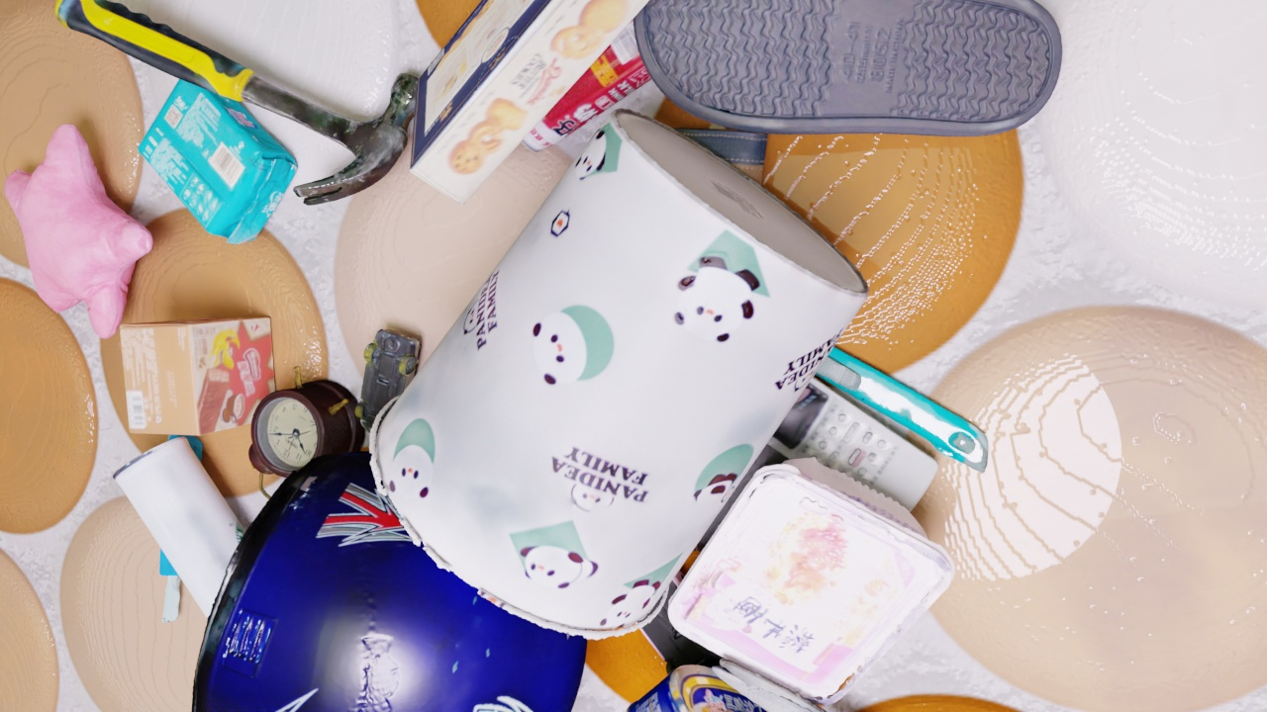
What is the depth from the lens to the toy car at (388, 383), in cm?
75.6
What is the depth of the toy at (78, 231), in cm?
84.0
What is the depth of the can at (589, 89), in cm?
65.8
